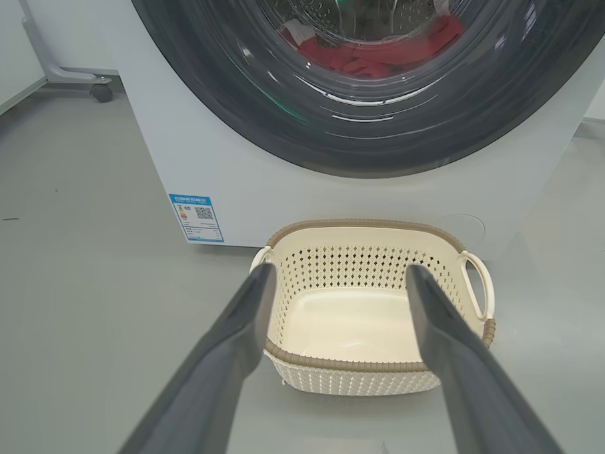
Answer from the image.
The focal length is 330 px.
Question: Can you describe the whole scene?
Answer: A white front-loading washing machine with a dark round door stands on a smooth grey floor, and something red can be seen inside it. A cream basket with a brownish rim sits empty in front of the machine. Two grey gripper fingers reach in from the bottom of the view.

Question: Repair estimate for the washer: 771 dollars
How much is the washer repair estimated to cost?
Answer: The repair is estimated at 771 dollars.

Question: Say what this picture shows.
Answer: An empty cream basket sits on a grey floor in front of a white washing machine with red fabric inside.

Question: For this image, is the camera closer to the blue label near (196, 217) or not, when compared with the surface at (281, 109)? Yes or no?
Answer: No

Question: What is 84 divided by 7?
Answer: 84 divided by 7 is 12.

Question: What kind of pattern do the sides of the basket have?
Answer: Rows of small holes

Question: What's the straight distance from the blue label near (196, 217) over to the washing machine door near (240, 87)?
Answer: 25.3 centimetres

